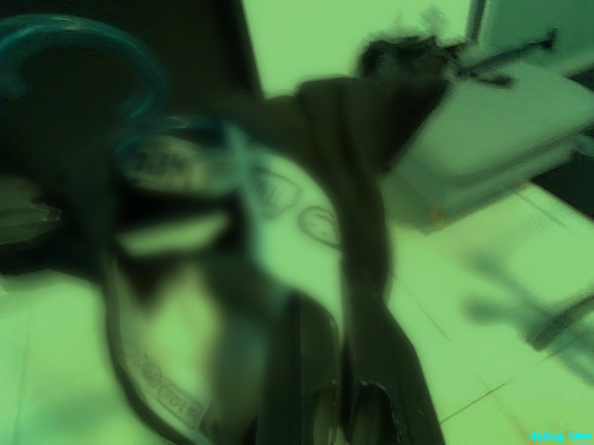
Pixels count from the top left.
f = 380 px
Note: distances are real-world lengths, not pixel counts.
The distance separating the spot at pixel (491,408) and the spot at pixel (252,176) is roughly 38 inches.
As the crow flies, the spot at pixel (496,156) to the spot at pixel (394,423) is 38 inches.
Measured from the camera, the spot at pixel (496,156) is 35 inches away.
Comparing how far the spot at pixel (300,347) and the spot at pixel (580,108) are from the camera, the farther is the spot at pixel (580,108).
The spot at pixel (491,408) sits 33 inches from the camera.
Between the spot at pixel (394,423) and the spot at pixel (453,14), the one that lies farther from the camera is the spot at pixel (453,14).
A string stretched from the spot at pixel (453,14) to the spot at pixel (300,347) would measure 56 inches.
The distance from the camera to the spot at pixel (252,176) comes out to 4 inches.
